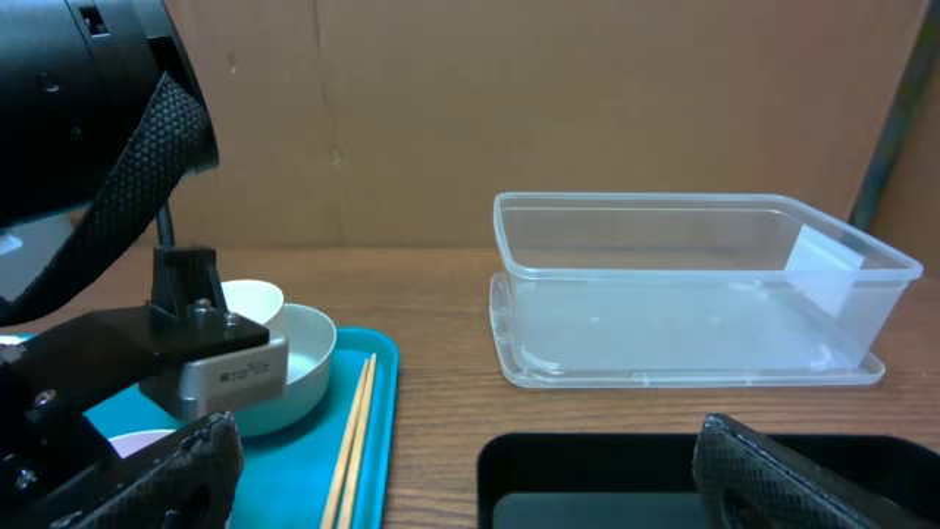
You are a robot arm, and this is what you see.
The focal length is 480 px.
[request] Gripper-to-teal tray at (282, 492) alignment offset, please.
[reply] left: 11.4 centimeters; down: 17.9 centimeters
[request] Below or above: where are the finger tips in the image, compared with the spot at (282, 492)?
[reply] above
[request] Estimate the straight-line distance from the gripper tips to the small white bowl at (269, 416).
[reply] approximately 27.4 centimeters
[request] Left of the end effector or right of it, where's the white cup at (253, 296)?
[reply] left
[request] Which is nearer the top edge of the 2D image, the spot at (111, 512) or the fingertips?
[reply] the fingertips
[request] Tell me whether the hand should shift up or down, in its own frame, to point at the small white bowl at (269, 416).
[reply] down
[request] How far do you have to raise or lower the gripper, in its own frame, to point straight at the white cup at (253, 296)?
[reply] down: 8.9 centimeters
